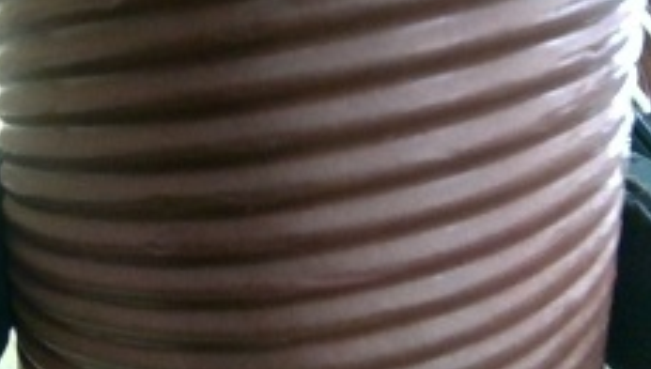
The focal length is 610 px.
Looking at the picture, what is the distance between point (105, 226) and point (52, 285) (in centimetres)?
1.2

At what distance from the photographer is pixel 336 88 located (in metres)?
0.049

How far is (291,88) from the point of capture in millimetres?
48

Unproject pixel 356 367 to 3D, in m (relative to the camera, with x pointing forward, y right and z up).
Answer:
(0.057, 0.003, -0.016)

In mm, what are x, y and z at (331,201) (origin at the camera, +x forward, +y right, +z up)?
(52, 0, -1)

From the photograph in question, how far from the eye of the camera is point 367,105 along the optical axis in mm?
50

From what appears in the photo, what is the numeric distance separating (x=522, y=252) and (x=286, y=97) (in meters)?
0.027

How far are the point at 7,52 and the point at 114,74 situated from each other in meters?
0.015

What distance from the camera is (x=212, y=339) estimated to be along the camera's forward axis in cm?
5.6

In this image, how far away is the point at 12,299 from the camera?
71mm

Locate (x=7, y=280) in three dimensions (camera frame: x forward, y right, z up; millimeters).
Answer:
(74, -40, -12)

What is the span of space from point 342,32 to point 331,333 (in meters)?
0.026

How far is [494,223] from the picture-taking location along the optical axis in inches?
2.24

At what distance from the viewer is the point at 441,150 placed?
2.07 inches

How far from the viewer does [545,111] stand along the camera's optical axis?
5.6cm

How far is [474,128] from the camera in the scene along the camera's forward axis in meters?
0.053

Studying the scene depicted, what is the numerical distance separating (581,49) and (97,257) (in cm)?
4.8

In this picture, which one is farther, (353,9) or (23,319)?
(23,319)
